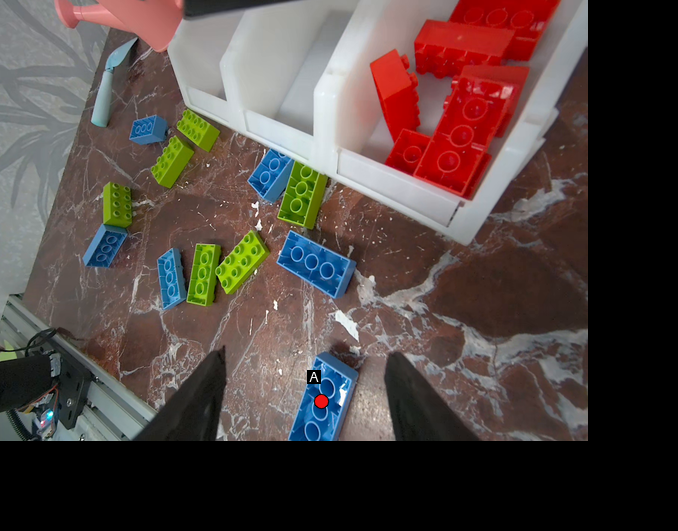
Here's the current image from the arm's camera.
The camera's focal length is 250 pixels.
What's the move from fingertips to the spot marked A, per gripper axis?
right 0.7 inches; down 4.5 inches; forward 2.0 inches
